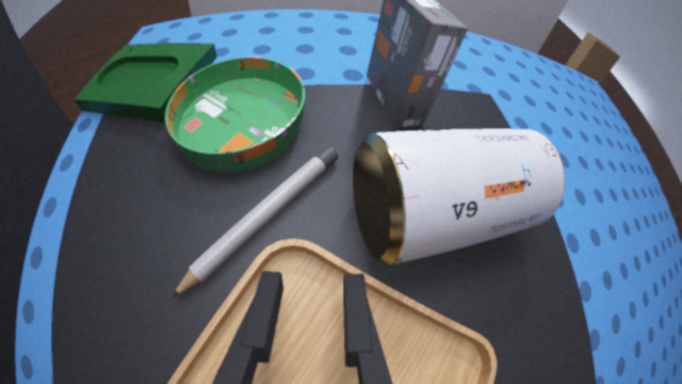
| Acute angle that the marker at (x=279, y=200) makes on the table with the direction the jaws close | 50 degrees |
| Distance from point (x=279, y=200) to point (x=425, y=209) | 9 cm |
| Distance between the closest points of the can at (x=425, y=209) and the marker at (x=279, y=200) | 2 cm |
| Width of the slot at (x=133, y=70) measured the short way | 5 cm |
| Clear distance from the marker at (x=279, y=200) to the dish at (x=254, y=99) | 2 cm |
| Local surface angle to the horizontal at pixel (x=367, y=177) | 90 degrees |
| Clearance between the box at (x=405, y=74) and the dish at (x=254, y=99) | 7 cm |
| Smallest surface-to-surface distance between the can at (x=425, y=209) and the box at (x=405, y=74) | 4 cm |
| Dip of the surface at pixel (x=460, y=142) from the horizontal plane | 15 degrees |
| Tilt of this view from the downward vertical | 30 degrees |
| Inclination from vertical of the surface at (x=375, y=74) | 0 degrees |
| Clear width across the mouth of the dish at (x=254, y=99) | 10 cm |
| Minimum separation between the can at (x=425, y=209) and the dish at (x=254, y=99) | 5 cm |
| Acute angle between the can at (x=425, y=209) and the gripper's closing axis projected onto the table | 12 degrees |
